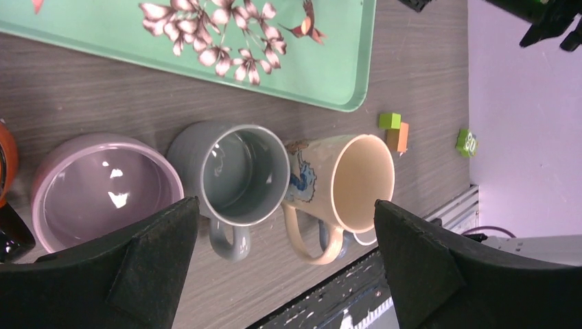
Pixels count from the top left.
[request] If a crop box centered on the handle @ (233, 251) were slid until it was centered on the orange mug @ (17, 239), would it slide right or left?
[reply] left
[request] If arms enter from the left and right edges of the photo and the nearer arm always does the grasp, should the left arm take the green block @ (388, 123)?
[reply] no
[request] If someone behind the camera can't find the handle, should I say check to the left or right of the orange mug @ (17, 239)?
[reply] right
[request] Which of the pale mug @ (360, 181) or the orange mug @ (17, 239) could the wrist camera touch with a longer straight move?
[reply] the pale mug
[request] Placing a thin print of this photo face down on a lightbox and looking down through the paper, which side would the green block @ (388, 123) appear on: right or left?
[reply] left
